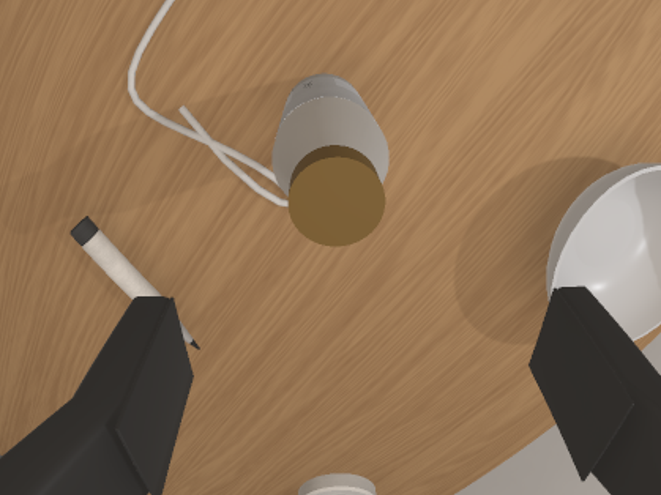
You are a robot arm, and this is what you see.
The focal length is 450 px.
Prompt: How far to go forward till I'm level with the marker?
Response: ~6.9 inches

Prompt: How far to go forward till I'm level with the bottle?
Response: ~2.0 inches

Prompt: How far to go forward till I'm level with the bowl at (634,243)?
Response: ~7.6 inches

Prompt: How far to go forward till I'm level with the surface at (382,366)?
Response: ~7.7 inches

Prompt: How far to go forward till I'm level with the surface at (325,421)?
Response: ~7.7 inches

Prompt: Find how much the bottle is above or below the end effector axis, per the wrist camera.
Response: up 0.7 inches

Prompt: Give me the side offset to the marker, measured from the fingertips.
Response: left 5.9 inches

